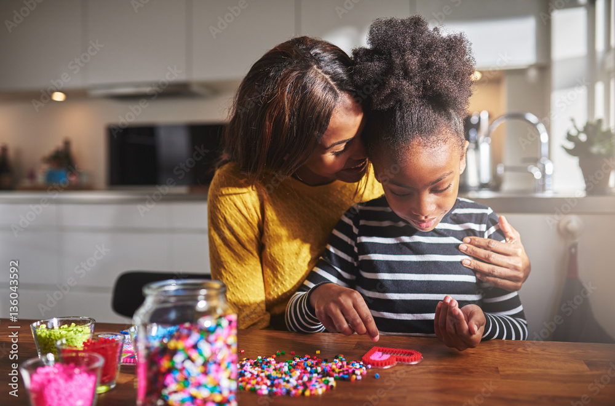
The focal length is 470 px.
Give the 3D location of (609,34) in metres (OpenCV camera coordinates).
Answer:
(1.44, -0.80, 2.25)

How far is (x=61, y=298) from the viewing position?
2.85 meters

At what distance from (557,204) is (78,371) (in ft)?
5.07

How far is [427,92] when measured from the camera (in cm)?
85

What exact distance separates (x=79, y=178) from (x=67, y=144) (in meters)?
0.26

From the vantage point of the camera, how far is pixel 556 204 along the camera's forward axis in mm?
1599

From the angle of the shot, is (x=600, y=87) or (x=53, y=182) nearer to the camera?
(x=600, y=87)

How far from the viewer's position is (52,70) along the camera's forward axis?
317 cm

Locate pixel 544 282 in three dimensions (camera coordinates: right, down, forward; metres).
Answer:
(0.69, 0.23, 1.38)

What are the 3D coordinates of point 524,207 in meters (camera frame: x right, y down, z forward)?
(0.75, 0.02, 1.63)

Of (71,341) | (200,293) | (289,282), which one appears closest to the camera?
(200,293)

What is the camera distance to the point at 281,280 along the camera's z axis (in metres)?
1.08

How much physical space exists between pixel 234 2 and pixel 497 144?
70.6 inches

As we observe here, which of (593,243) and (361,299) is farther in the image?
(593,243)

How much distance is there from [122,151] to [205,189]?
828 millimetres

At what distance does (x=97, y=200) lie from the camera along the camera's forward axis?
9.05 ft

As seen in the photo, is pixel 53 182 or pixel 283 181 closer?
pixel 283 181

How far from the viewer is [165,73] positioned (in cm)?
298

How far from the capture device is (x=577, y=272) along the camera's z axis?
142cm

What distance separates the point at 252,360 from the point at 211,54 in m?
2.54

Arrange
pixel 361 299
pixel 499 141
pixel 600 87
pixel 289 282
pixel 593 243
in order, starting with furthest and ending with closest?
pixel 499 141, pixel 600 87, pixel 593 243, pixel 289 282, pixel 361 299

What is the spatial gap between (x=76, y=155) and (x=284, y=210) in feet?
9.37

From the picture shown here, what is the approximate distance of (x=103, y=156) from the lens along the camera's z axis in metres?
3.41
